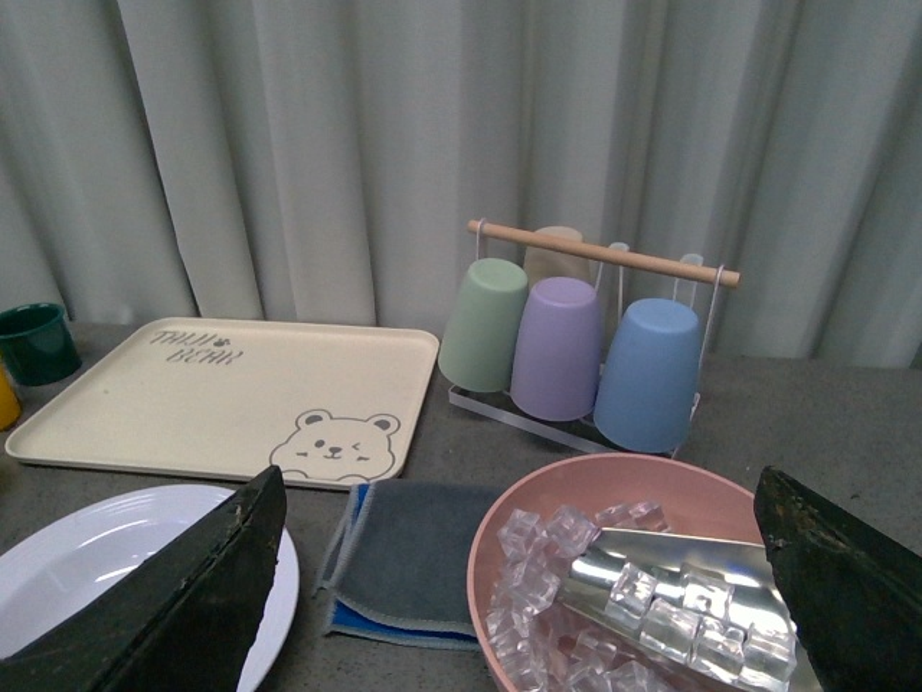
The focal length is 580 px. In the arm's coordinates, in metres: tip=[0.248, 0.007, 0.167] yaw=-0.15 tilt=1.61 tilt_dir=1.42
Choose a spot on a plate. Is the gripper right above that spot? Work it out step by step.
Plate: at (78, 555)
Spot straight below the gripper: below the picture
Gap right in the picture ≈ -0.292 m
Gap up in the picture ≈ 0.216 m
Picture right, in the arm's axes = (cos(yaw), sin(yaw)) = (cos(-0.15), sin(-0.15)) = (0.989, -0.149)
Picture up, in the arm's axes = (-sin(yaw), cos(yaw)) = (0.149, 0.989)
Move = gap right · picture right + gap up · picture up = -0.292 · (0.989, -0.149) + 0.216 · (0.149, 0.989) = (-0.257, 0.257) m
New position = tip + move = (0.248, 0.007) + (-0.257, 0.257) = (-0.009, 0.264) m
Distance to move = √((-0.257)² + 0.257²) = 0.363 m
Lined up (within 0.02 m)? 0.363 ≥ 0.02, so no
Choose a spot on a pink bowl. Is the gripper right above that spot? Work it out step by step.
Pink bowl: at (706, 505)
Spot straight below the gripper: below the picture
Gap right in the picture ≈ 0.145 m
Gap up in the picture ≈ 0.204 m
Picture right, in the arm's axes = (cos(yaw), sin(yaw)) = (cos(-0.15), sin(-0.15)) = (0.989, -0.149)
Picture up, in the arm's axes = (-sin(yaw), cos(yaw)) = (0.149, 0.989)
Move = gap right · picture right + gap up · picture up = 0.145 · (0.989, -0.149) + 0.204 · (0.149, 0.989) = (0.174, 0.180) m
New position = tip + move = (0.248, 0.007) + (0.174, 0.180) = (0.422, 0.187) m
Distance to move = √(0.174² + 0.180²) = 0.250 m
Lined up (within 0.02 m)? 0.250 ≥ 0.02, so no
